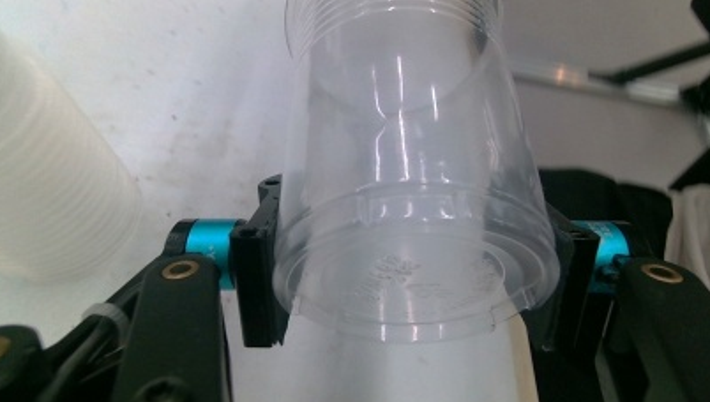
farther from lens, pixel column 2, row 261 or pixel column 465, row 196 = Pixel column 2, row 261.
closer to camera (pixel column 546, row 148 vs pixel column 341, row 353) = Pixel column 341, row 353.
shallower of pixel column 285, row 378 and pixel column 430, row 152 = Pixel column 430, row 152.
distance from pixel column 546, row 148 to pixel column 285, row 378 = 110.7 cm.
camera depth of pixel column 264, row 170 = 22.9 cm.
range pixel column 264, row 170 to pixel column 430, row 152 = 17.1 cm.
